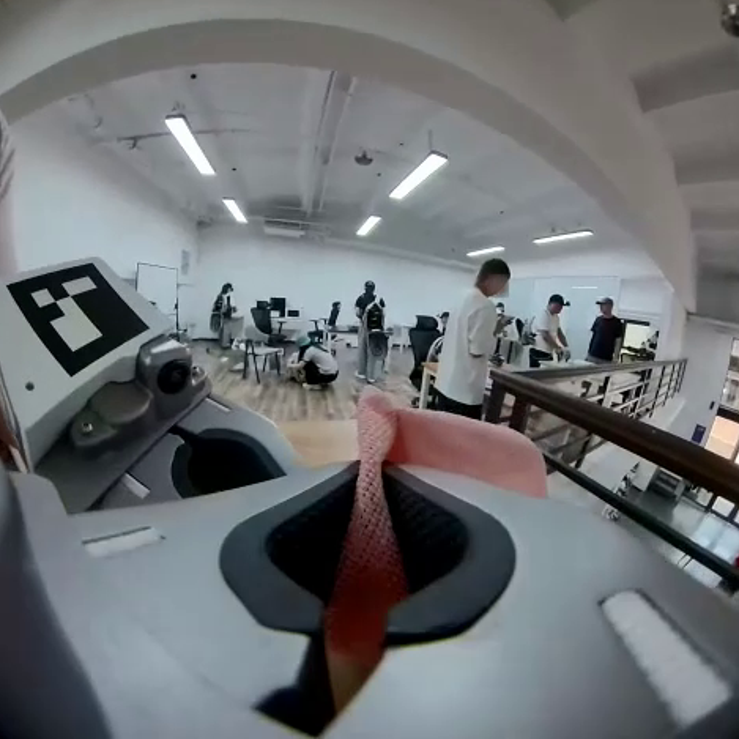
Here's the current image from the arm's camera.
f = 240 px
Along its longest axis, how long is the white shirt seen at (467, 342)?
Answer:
around 0.7 m
